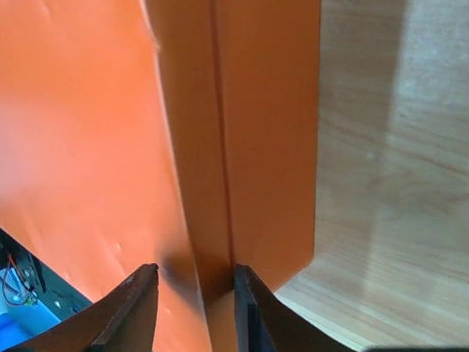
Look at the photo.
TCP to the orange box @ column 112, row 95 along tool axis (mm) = 21
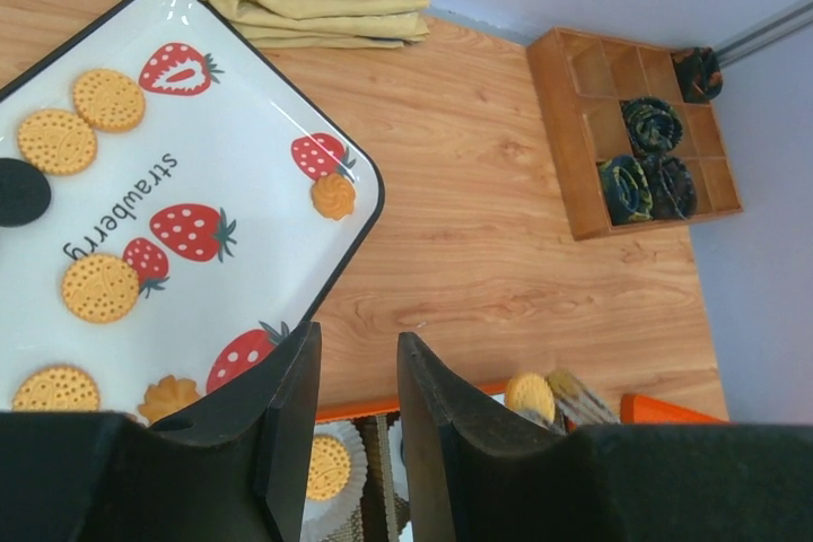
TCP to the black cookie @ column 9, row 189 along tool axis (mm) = 161
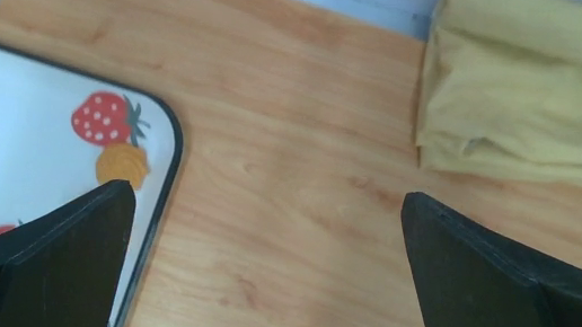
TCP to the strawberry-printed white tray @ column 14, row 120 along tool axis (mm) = 180
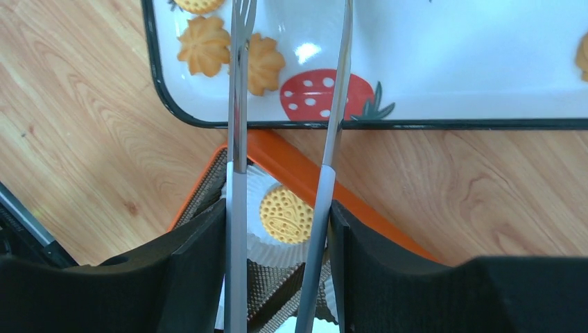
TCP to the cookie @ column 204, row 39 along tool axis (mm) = 131
